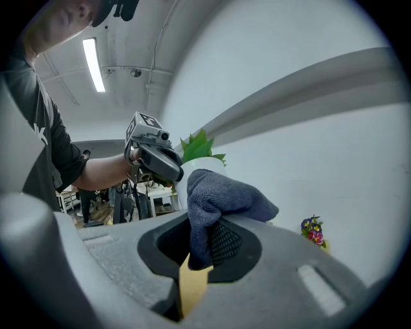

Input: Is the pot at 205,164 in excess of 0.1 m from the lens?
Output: yes
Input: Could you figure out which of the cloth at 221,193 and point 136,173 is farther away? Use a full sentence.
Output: Of the two, the cloth at 221,193 and point 136,173, the farther is point 136,173.
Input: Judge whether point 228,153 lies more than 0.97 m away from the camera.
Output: no
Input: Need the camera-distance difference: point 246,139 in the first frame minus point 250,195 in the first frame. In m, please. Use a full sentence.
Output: The depth of point 246,139 in the first frame exceeds that of point 250,195 in the first frame by 0.523 m.
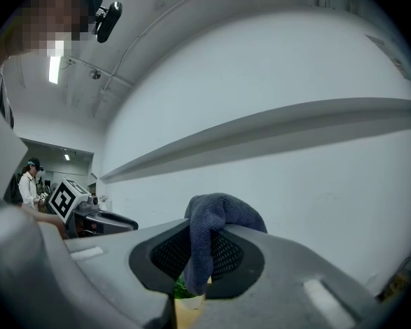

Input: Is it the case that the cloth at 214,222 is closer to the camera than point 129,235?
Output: no
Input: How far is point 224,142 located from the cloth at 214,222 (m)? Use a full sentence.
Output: The real-world distance between point 224,142 and the cloth at 214,222 is approximately 0.614 m.
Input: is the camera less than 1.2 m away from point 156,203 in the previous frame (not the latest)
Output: no
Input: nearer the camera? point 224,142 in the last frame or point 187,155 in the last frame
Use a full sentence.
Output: Between point 224,142 in the last frame and point 187,155 in the last frame, the lens is nearest to point 224,142 in the last frame.
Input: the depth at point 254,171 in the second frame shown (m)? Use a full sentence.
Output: In camera coordinates, point 254,171 in the second frame shown has a depth of 0.538 m.
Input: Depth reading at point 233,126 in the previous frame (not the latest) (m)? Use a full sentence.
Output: The distance from the camera to point 233,126 in the previous frame (not the latest) is 0.697 m.
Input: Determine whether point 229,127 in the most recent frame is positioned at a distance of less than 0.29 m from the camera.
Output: no
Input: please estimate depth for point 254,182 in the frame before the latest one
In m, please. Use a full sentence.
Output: The estimated depth of point 254,182 in the frame before the latest one from the camera is 0.581 m.
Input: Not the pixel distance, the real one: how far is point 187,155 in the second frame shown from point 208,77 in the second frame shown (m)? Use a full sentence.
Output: The vector from point 187,155 in the second frame shown to point 208,77 in the second frame shown has a length of 0.562 m.
